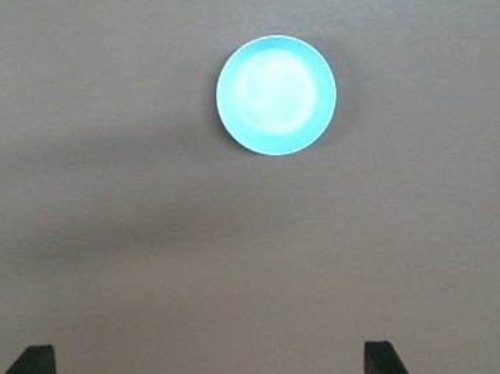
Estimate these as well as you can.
### in my own camera frame should I move up or down so I'm pointing straight at the blue bowl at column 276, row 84
Reply in plain English.
It has to go up to point at the blue bowl.

### Is the blue bowl to your left, gripper-wise?
No

### how much further does the gripper need to advance to be level with the blue bowl
Reply in plain English.
16.1 in ahead.

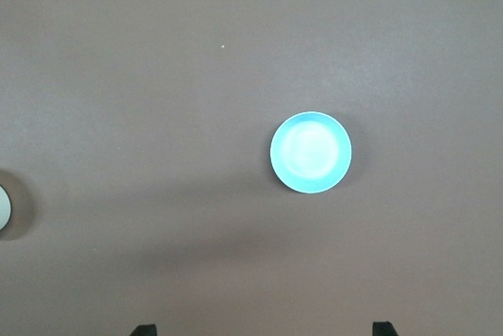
### in my own camera frame should I move up or down so I'm pointing straight at the blue bowl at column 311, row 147
Reply in plain English.
It has to go up to point at the blue bowl.

### Is the blue bowl to your left, gripper-wise?
No

### how much further does the gripper need to advance to be level with the blue bowl
Reply in plain English.
16.7 in ahead.

